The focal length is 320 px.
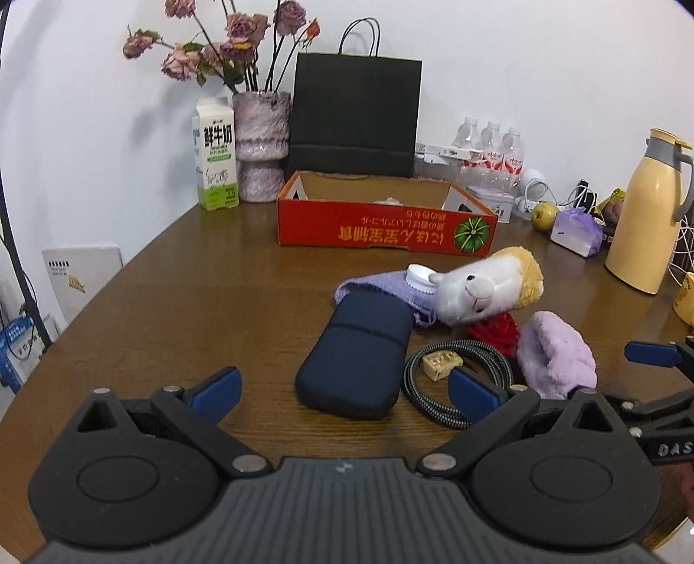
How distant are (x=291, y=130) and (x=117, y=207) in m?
0.58

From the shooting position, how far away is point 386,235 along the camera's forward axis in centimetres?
45.9

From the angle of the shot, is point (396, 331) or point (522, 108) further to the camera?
point (522, 108)

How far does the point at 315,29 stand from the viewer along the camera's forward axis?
404mm

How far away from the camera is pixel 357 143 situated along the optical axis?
0.61 m

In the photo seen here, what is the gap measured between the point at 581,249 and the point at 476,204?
10.71 inches

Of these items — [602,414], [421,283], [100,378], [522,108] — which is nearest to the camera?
[602,414]

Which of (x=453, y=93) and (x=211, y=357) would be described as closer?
(x=211, y=357)

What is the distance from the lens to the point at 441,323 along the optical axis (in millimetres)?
318

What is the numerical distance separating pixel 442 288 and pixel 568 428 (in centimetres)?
20.7

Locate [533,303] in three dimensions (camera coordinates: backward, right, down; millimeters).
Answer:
(-366, 243, 19)

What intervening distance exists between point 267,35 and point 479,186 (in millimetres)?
621

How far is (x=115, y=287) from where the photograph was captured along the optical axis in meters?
0.34

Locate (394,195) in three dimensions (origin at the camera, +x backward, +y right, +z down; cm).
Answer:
(-65.1, 10.3, -19.6)

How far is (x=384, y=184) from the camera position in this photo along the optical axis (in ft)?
2.10

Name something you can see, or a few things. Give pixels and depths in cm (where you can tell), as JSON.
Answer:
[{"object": "open red cardboard box", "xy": [382, 226], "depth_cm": 45.1}, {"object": "milk carton", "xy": [216, 156], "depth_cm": 56.6}, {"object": "navy case", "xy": [358, 354], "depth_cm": 23.8}, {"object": "small beige block", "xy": [441, 363], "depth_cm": 25.4}, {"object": "yellow thermos", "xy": [649, 213]}, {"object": "lilac fuzzy pouch", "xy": [555, 354], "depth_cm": 20.6}]

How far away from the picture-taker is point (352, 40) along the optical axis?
58.2cm

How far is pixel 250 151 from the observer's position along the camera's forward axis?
1.942 feet
